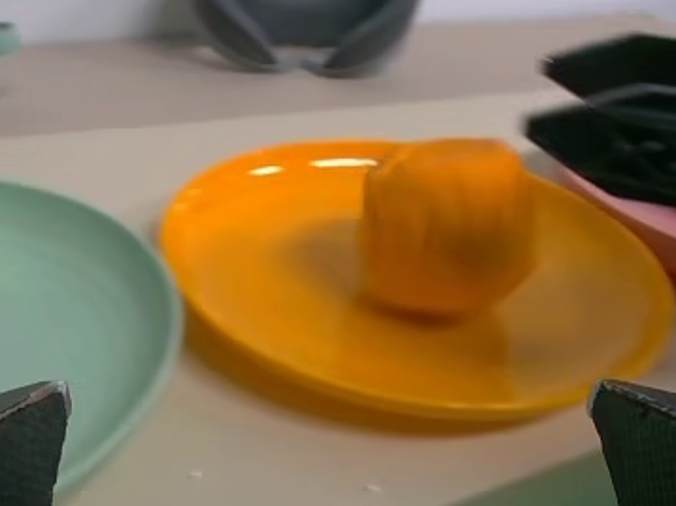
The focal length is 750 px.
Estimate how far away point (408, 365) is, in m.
0.25
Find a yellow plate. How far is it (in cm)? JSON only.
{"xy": [291, 293], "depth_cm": 28.3}
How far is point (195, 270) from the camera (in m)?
0.28
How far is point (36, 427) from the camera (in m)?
0.09
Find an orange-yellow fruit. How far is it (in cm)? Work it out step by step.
Location: (448, 225)
Opposite edges: (444, 141), (450, 320)
Size in pixels = sqrt((450 - 444)^2 + (320 - 141)^2) = 179 px
Real size: about 6.3 cm
Depth = focal length * real size / size in pixels = 750 * 6.3 / 179 = 26.4 cm
